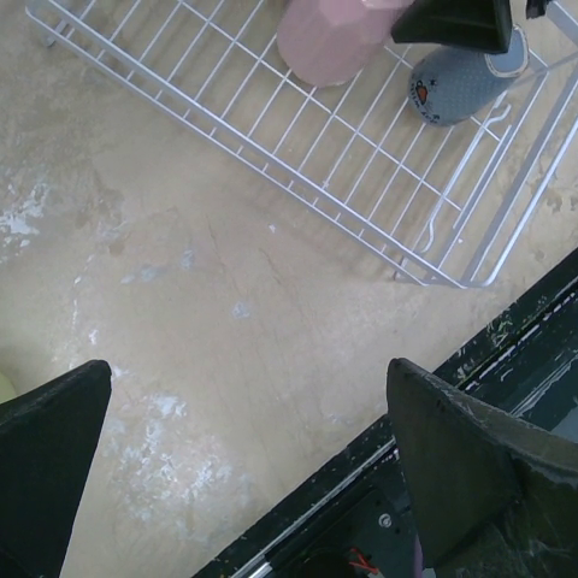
Input: Turning the photo upside down by flipping it top to bottom, on which side would the rack at (440, 201) appear, left or right?
Output: right
Input: If the two vertical halves of the frame changed places, would the part of the rack at (440, 201) be found to the right of the centre line?
Output: no
Input: Which side of the grey-blue cup is its far side from the gripper, left or right, as the camera sees it?
Output: right
